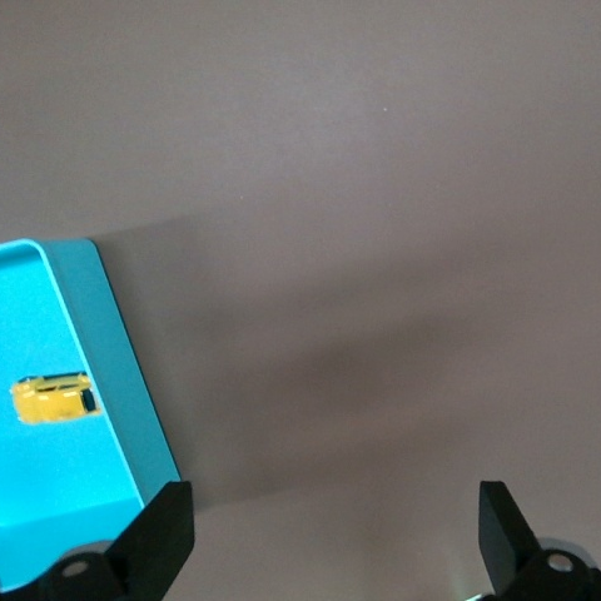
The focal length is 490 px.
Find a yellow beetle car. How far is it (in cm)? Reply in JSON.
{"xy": [59, 397], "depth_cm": 49.6}
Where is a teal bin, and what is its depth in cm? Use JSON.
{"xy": [51, 487], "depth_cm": 56.4}
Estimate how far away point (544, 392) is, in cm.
56.3
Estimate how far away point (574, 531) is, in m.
0.616
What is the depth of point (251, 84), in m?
0.465
